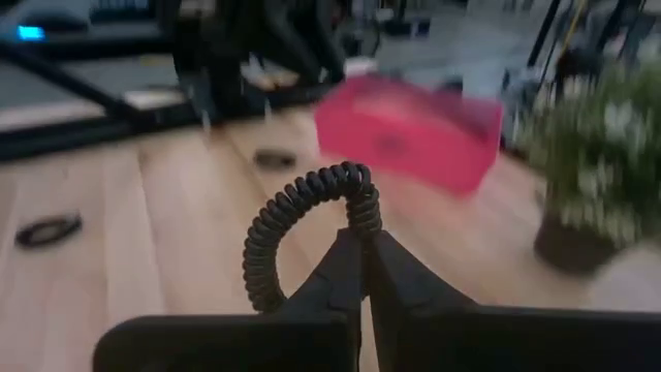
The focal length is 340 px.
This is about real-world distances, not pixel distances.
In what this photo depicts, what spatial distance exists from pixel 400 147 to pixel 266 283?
14.49 inches

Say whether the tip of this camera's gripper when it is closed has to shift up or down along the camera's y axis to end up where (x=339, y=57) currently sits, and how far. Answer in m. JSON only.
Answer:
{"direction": "up", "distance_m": 0.128}

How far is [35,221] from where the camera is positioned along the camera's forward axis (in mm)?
376

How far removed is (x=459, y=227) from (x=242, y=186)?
0.908ft

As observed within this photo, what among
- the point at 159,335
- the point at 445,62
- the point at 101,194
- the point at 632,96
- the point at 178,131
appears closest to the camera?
the point at 159,335

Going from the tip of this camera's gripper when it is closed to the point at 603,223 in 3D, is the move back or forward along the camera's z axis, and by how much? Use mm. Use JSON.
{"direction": "forward", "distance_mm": 138}

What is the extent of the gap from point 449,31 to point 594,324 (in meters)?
4.98

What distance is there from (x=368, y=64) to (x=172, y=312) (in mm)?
699

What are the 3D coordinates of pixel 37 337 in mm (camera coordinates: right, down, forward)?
(-240, 124, 276)

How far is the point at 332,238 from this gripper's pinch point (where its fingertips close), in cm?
27.1

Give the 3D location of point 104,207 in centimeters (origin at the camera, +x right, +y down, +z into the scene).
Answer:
(-26.7, 2.2, 40.0)

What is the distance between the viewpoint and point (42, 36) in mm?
685

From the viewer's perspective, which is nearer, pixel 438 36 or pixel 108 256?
pixel 108 256

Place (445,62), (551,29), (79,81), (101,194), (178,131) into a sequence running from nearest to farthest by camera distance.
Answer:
(101,194) → (79,81) → (178,131) → (551,29) → (445,62)

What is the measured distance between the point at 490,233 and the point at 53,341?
0.44 meters

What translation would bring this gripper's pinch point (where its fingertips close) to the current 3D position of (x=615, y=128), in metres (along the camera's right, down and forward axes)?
(0.197, -0.062, 0.130)

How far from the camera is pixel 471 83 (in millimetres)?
3009

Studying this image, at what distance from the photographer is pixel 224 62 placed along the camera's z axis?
1.755 ft

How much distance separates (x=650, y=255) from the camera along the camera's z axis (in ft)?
1.24

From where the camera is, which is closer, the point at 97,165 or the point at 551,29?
the point at 97,165

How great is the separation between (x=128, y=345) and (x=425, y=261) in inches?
13.78

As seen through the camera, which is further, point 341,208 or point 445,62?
point 445,62

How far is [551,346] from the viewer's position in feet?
0.12

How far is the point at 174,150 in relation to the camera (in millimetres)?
501

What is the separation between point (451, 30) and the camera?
434.2cm

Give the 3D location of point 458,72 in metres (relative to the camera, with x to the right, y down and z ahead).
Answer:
(1.259, -1.113, 3.209)

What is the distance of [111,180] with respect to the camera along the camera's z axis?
17.31 inches
